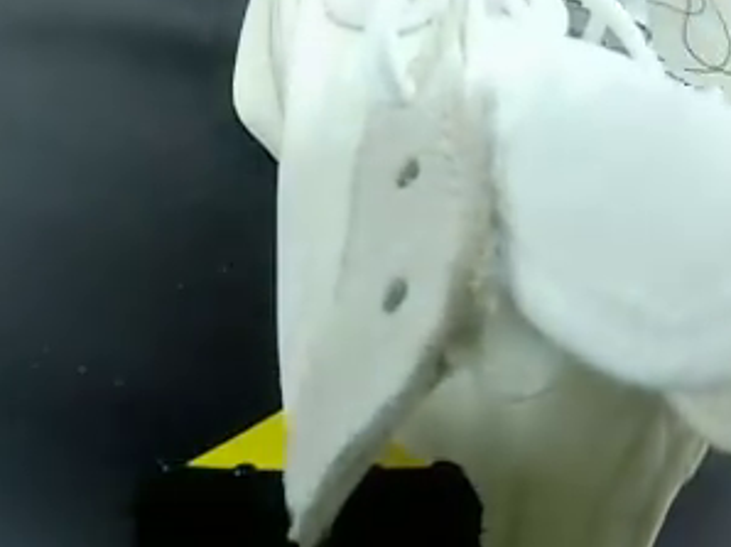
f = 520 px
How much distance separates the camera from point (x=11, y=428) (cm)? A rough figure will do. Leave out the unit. 20
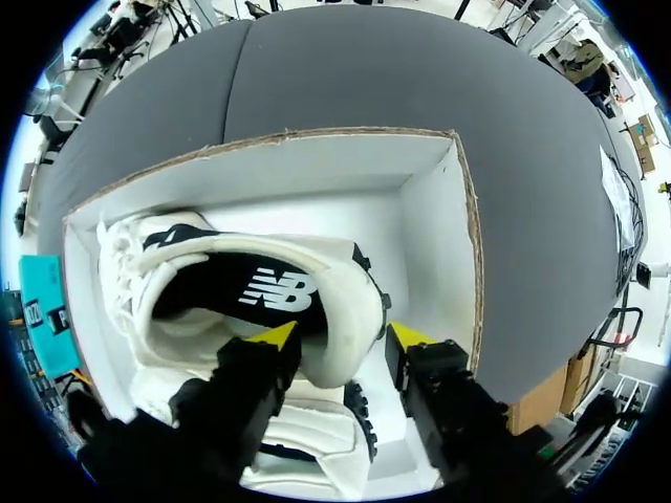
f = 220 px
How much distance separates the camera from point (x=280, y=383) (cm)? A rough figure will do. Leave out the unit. 7
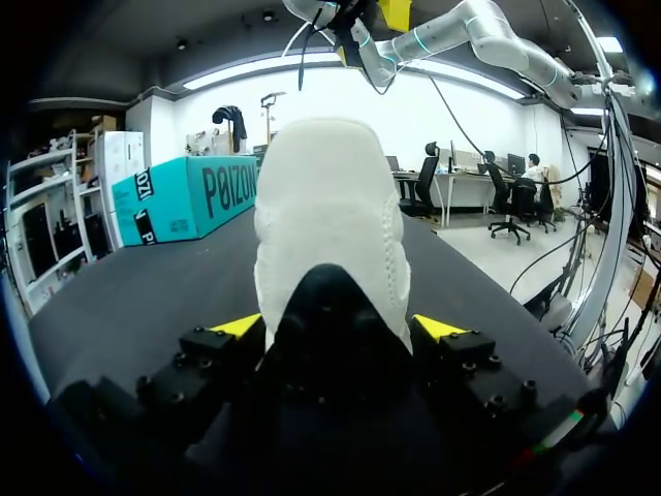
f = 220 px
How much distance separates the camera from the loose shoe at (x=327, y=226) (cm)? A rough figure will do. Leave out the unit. 7
